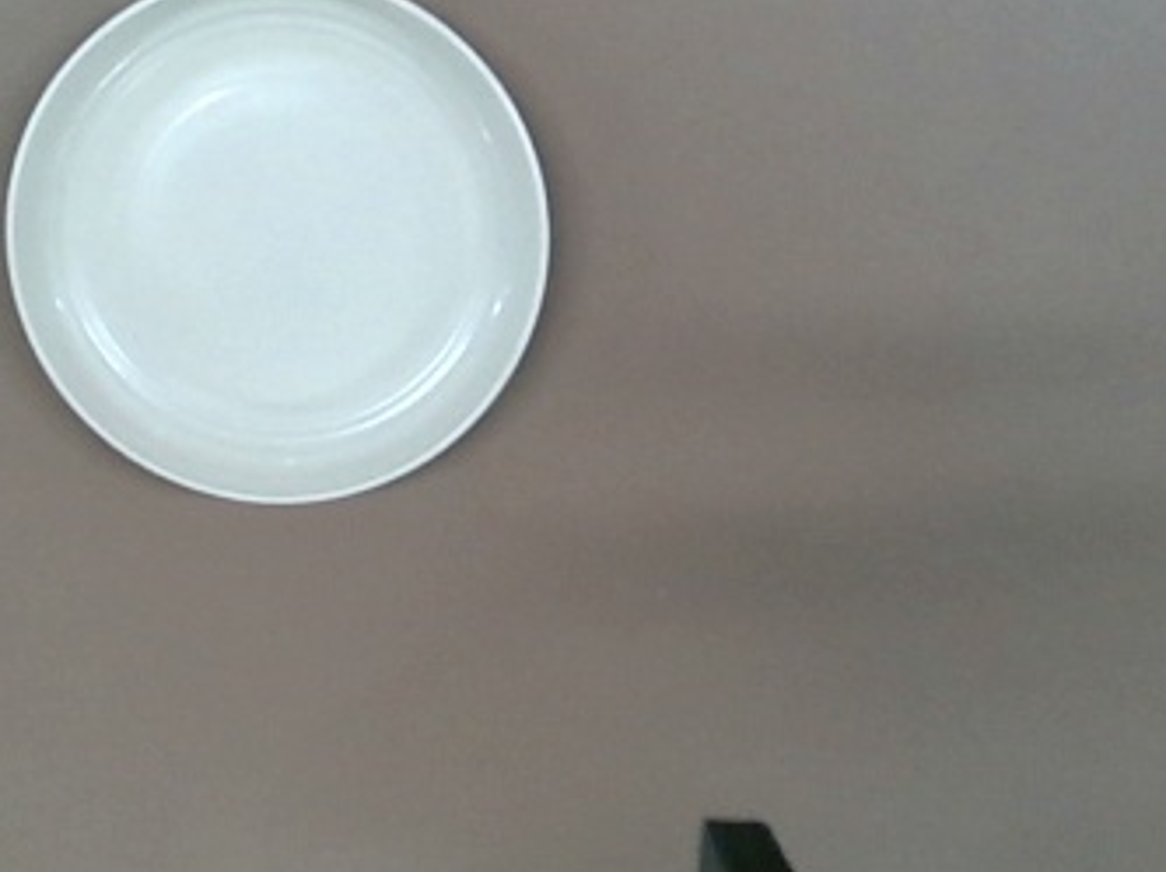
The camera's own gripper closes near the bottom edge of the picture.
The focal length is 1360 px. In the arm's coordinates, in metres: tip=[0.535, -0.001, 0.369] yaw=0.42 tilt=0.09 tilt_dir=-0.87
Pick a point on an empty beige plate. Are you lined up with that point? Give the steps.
Empty beige plate: at (274, 232)
Spot straight below the gripper: (339, 322)
Offset right in the picture ~ -0.024 m
Offset up in the picture ~ 0.035 m
Picture right, in the arm's axes = (cos(yaw), sin(yaw)) = (cos(0.42), sin(0.42)) = (0.913, 0.408)
Picture up, in the arm's axes = (-sin(yaw), cos(yaw)) = (-0.408, 0.913)
Move = offset right * picture right + offset up * picture up = -0.024 * (0.913, 0.408) + 0.035 * (-0.408, 0.913) = (-0.036, 0.022) m
Goal = tip + move = (0.535, -0.001) + (-0.036, 0.022) = (0.499, 0.021) m
Length of the move = sqrt((-0.036)**2 + 0.022**2) = 0.042 m
Lined up (within 0.02 m)? 0.042 >= 0.02, so no
